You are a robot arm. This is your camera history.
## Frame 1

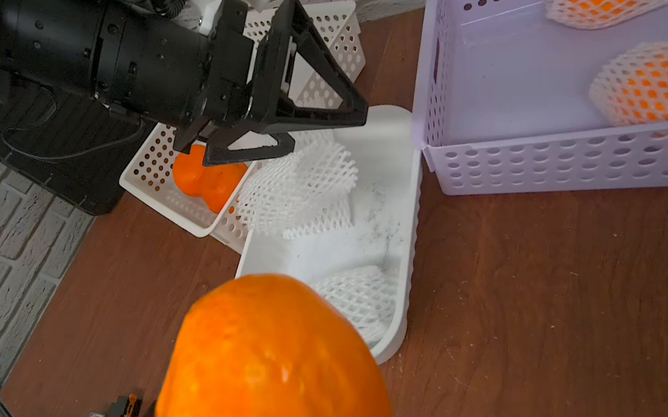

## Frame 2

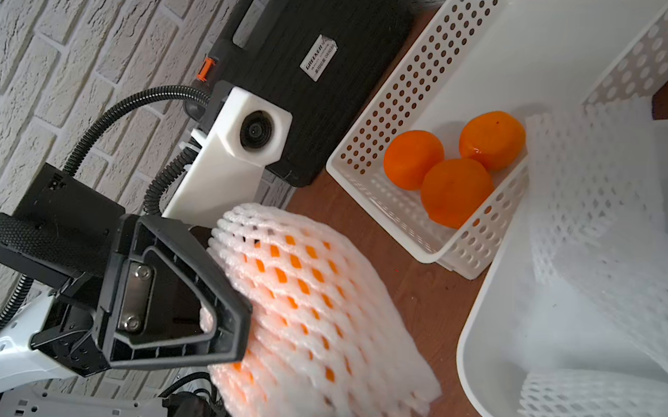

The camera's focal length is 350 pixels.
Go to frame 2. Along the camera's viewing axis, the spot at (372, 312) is 11 centimetres out.
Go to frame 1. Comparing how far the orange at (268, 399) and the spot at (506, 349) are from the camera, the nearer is the orange at (268, 399).
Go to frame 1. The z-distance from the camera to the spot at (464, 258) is 34 centimetres.
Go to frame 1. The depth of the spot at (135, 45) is 17 centimetres.
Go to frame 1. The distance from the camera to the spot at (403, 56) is 49 centimetres.
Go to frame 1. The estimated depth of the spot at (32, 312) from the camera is 58 centimetres.
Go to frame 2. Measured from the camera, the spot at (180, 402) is 47 centimetres away.
